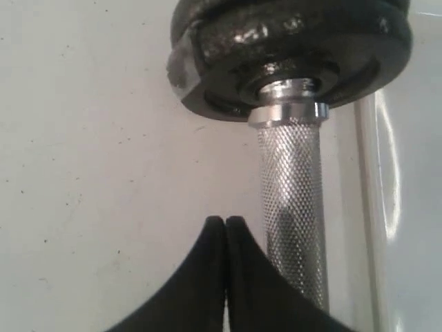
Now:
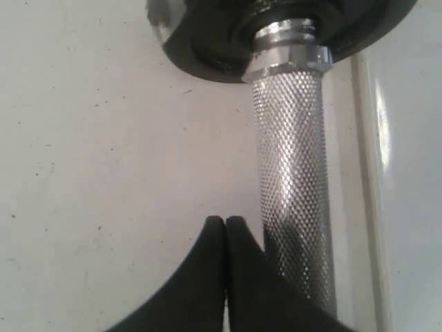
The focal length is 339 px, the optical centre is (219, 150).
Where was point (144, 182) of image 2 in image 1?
[159, 211]
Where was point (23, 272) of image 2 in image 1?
[53, 290]
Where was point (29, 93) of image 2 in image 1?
[63, 132]
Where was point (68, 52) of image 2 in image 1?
[96, 96]
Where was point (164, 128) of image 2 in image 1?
[178, 162]
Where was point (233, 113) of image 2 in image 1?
[242, 147]
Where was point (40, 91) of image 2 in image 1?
[72, 131]
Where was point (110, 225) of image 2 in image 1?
[128, 250]
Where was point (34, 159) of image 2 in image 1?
[65, 190]
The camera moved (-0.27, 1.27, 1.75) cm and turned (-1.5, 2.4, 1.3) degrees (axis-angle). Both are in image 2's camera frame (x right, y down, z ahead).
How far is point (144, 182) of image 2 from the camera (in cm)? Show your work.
In image 1: (159, 211)
Lens distortion: small
Without the rotation = (159, 211) rotated by (1.5, -2.4, -1.3) degrees = (146, 204)
Disparity in y = 204 - 182 = 22 px
Pixels from centre = 204 - 150 = 54 px
Depth = (focal length × move down - pixels from centre × move ahead) / disparity = (339 × 1.27 - 54 × 1.75) / 22 = (430.53 - 94.5) / 22 = 336.03 / 22 = 15.3 cm
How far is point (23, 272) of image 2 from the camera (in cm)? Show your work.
In image 1: (53, 290)
Lens distortion: small
Without the rotation = (53, 290) rotated by (1.5, -2.4, -1.3) degrees = (40, 287)
Disparity in x = 40 - 23 = 17 px
Pixels from centre = 40 - 219 = -179 px
Depth = (focal length × move right - pixels from centre × move ahead) / disparity = (339 × (-0.27) - (-179) × 1.75) / 17 = (-91.53 - (-313.25)) / 17 = 221.72 / 17 = 13.0 cm
